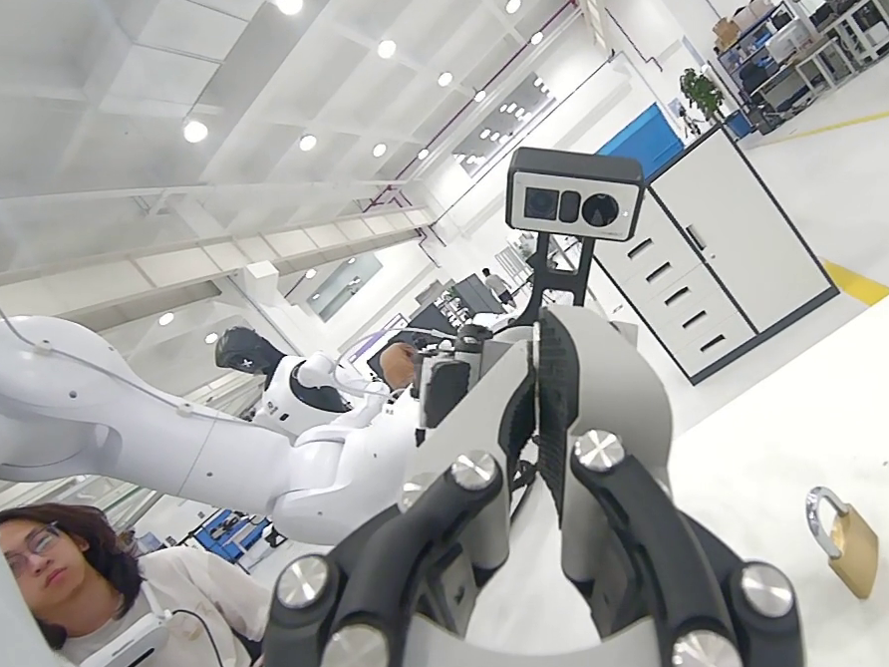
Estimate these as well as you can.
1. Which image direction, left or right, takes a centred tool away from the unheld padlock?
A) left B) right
A
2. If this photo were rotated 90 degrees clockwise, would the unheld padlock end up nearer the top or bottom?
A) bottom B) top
A
